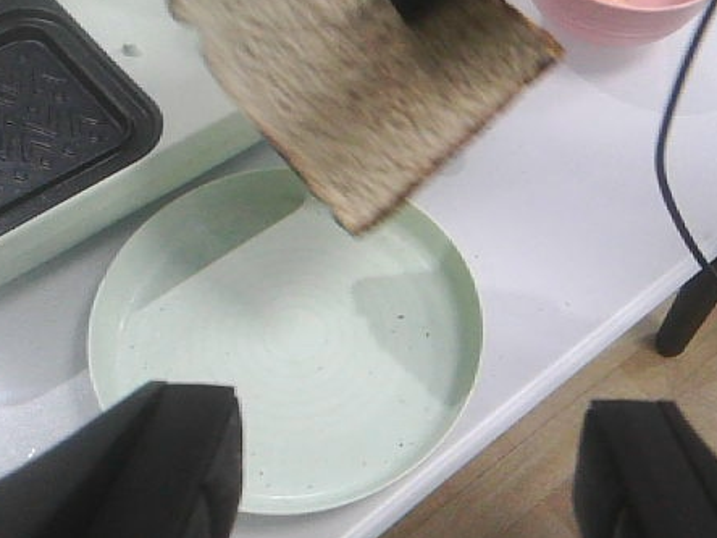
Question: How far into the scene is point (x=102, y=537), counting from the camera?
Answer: 8.4 cm.

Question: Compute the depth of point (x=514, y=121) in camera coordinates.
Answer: 48.5 cm.

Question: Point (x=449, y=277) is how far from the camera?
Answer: 40.9 cm.

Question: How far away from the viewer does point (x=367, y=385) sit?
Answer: 38.1 cm.

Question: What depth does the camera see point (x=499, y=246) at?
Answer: 43.4 cm.

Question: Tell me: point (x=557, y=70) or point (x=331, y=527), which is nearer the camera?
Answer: Point (x=331, y=527).

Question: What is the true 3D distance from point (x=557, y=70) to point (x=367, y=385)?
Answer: 26.0 cm.

